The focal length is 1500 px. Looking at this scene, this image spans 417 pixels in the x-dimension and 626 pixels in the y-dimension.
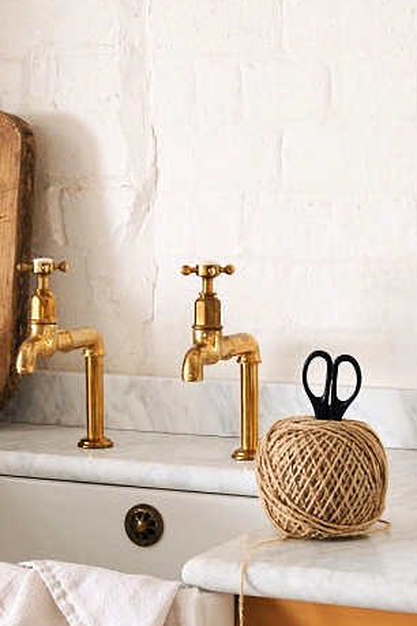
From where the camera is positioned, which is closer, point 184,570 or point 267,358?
point 184,570

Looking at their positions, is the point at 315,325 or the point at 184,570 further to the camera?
the point at 315,325

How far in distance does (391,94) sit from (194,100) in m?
0.27

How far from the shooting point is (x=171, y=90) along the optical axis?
2.00m

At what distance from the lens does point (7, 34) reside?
208cm

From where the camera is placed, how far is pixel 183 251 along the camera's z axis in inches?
79.0

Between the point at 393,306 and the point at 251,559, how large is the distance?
2.09 ft

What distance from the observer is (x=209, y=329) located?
1.79 metres

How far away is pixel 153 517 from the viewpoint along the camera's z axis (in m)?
1.77

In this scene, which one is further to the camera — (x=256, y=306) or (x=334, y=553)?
(x=256, y=306)

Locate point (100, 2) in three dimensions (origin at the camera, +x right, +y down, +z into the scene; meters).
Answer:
(-0.15, -0.42, 2.02)

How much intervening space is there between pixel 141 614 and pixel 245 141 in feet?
2.70

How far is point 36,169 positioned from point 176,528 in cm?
58

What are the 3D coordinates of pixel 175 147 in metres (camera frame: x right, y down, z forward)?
(-0.04, -0.22, 2.00)

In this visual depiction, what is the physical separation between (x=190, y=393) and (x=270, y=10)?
0.51 metres

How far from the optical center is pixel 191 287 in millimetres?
2011

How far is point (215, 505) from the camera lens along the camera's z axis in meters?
1.75

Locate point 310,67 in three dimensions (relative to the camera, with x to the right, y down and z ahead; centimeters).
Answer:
(13, -31, 192)

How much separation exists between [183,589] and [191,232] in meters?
0.77

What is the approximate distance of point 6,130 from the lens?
2.03m

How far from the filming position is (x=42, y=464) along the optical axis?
6.03ft
